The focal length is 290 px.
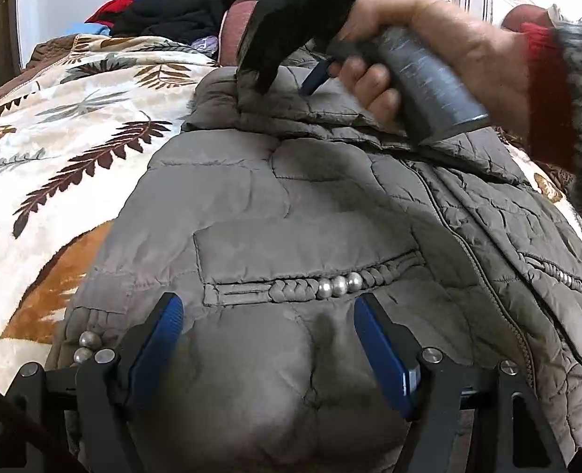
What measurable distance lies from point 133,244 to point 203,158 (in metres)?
0.095

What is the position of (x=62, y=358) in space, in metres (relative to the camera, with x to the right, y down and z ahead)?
(-0.104, 0.060, 0.094)

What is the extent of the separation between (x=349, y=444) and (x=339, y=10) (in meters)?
0.229

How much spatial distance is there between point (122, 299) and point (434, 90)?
0.611ft

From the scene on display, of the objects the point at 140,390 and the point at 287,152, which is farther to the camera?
the point at 287,152

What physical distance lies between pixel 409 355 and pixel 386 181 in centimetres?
21.1

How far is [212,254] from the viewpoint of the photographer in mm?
150

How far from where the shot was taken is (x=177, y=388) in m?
0.098

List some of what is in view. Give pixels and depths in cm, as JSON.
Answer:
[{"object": "grey-brown quilted jacket", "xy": [319, 199], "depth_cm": 20.4}, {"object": "leaf-patterned blanket", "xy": [38, 170], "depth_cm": 20.4}]

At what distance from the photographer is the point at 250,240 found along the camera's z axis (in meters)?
0.161

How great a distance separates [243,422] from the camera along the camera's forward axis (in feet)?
0.308

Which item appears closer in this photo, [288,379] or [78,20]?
[288,379]

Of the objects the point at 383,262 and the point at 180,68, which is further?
the point at 180,68

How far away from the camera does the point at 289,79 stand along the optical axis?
11.30 inches

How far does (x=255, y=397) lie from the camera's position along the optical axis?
10.3 centimetres

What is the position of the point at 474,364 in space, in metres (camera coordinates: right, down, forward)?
(0.102, 0.071, 0.125)

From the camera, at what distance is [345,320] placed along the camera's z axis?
145mm

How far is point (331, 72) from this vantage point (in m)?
0.176
